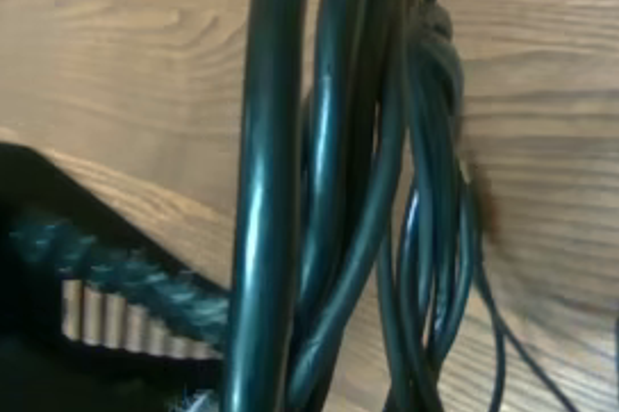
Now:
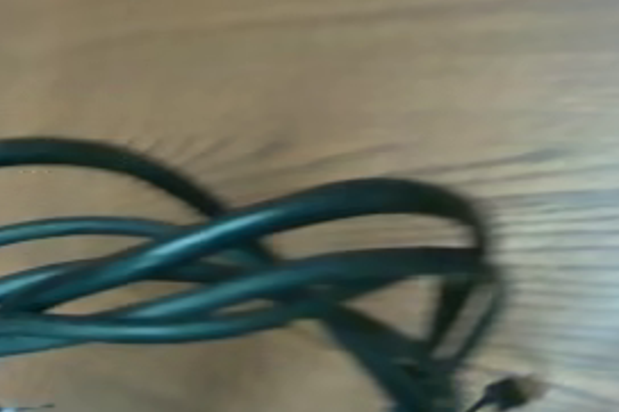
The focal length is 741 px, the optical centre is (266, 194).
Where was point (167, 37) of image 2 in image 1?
out of view
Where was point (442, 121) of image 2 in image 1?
out of view
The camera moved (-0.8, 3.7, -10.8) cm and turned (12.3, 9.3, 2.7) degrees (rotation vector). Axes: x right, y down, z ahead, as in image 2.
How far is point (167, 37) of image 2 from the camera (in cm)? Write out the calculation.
In image 1: out of view, so can't triangulate
Depth by eye ≈ 60.1 cm
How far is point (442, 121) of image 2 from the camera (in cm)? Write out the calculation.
In image 1: out of view, so can't triangulate
Depth by eye ≈ 45.8 cm
